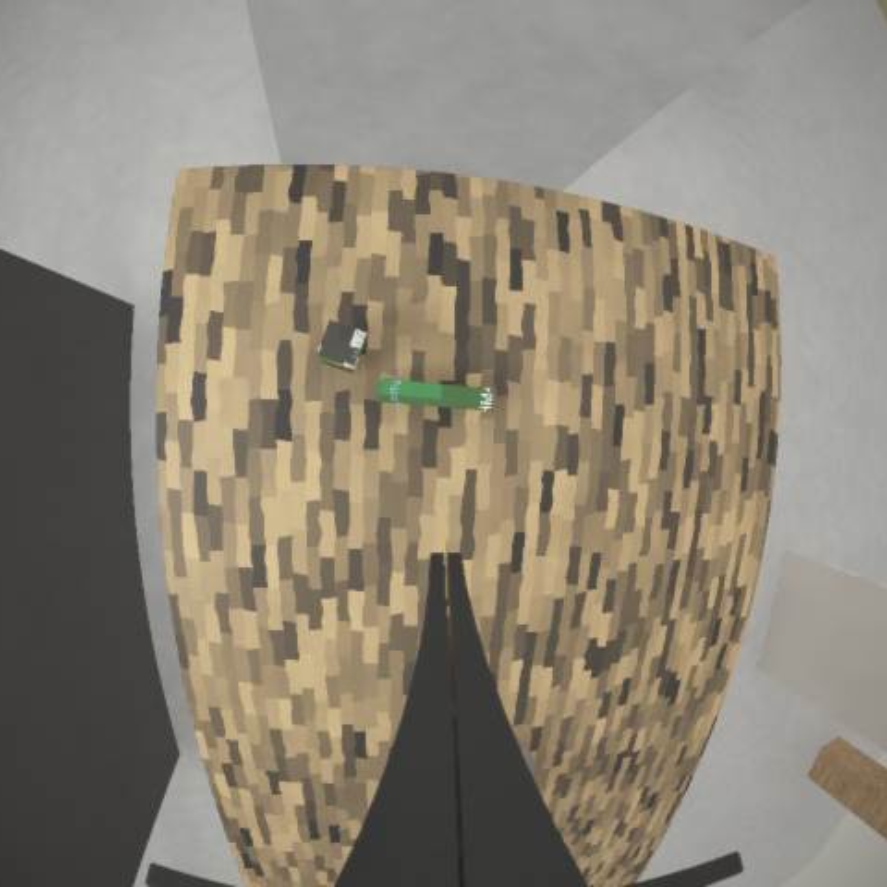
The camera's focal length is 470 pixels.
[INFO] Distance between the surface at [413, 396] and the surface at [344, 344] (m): 0.074
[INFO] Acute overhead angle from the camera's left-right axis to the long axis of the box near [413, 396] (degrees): 5
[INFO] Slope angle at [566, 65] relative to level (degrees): 90
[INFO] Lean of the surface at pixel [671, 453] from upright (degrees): 90
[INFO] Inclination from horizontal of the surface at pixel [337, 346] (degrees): 0
